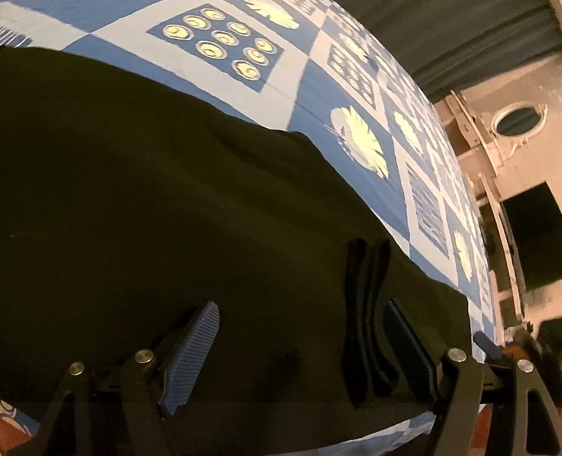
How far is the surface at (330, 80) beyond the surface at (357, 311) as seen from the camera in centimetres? My estimate is 20.1 centimeters.
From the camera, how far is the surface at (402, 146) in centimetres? I'd estimate 48.3 centimeters.
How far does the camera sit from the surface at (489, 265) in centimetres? Roughly 144.7 centimeters from the viewpoint.
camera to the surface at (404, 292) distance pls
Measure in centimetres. 22.2 centimeters, roughly.
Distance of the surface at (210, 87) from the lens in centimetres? Looks like 20.0 centimeters.
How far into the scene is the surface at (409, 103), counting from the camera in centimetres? Roughly 77.7 centimeters.
